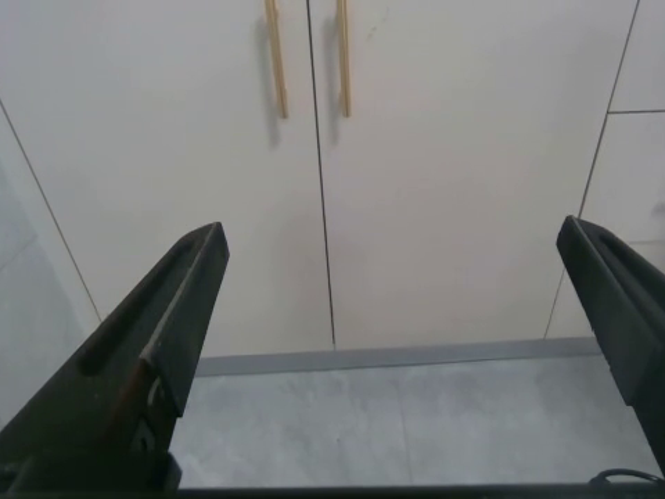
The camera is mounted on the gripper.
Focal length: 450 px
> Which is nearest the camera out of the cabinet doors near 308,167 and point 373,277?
The cabinet doors near 308,167
